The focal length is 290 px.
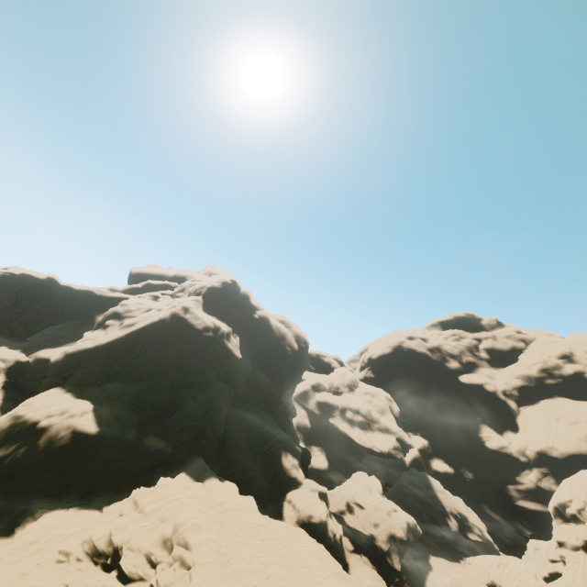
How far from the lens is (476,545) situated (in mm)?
62906

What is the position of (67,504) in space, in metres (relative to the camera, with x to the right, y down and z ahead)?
(-20.11, 18.81, 26.11)

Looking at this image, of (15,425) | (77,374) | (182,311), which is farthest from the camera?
(182,311)

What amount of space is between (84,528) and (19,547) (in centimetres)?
388

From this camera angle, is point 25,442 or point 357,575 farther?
point 357,575

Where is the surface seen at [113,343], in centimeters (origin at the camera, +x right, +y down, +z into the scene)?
(-2546, 706, 4147)

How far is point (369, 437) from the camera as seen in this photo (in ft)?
246

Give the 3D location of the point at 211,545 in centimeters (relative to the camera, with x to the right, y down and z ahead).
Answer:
(-631, 1937, 2258)

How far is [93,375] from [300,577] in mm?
32682

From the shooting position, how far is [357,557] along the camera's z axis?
4781cm

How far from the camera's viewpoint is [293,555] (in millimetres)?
28859

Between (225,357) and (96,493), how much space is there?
76.0 ft

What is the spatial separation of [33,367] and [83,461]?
1650 cm

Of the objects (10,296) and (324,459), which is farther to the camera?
(324,459)

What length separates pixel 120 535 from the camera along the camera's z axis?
21.8 m

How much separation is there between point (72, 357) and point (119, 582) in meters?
28.3

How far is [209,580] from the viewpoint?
19.5m

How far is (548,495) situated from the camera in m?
78.9

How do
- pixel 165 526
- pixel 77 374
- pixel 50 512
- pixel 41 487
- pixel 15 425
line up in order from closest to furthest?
pixel 165 526 < pixel 50 512 < pixel 41 487 < pixel 15 425 < pixel 77 374

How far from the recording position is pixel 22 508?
965 inches

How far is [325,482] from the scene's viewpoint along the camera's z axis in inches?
2889

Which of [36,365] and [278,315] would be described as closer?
[36,365]

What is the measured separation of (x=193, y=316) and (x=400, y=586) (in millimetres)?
52662
